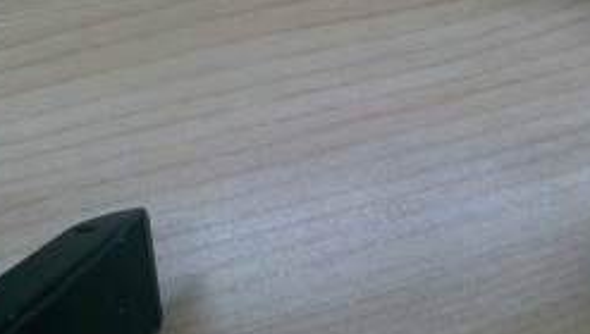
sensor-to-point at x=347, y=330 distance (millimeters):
98
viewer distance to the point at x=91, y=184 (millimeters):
118
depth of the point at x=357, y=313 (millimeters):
99
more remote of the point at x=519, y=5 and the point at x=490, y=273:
point at x=519, y=5
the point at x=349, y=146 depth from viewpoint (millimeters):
118
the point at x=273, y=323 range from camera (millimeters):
100
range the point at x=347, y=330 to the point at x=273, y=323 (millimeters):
14
